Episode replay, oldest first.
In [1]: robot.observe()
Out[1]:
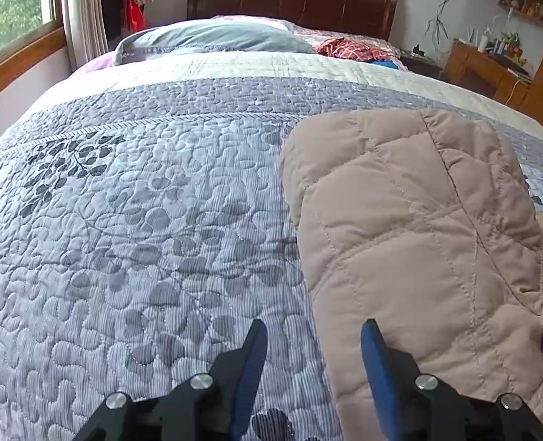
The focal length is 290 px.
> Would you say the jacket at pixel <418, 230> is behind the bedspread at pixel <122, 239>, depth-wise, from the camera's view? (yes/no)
no
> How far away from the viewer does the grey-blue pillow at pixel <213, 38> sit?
81.8 cm
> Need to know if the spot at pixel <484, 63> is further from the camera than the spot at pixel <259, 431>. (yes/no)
yes
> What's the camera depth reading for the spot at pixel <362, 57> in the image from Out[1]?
137.5 cm
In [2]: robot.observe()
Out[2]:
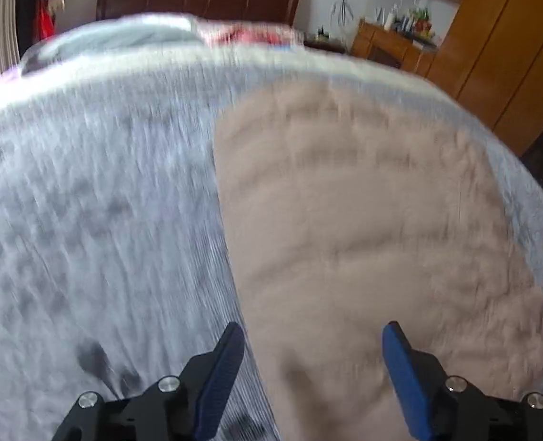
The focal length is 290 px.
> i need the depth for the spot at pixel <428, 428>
5.3 cm
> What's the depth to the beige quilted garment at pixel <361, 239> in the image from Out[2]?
15.8 cm
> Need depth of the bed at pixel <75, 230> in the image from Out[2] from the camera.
21.5 cm
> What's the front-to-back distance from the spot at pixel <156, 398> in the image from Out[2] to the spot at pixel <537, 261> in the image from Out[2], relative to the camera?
22.1 cm
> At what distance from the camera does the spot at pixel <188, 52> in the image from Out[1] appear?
80.2 cm
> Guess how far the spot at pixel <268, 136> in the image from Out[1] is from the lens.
34.5 cm
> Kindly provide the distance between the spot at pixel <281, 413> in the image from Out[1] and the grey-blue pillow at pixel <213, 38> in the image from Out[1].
100.3 cm
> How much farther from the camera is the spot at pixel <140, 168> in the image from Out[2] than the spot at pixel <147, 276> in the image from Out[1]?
6.5 cm
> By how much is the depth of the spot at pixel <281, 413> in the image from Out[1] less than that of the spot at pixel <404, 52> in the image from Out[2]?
183.0 cm
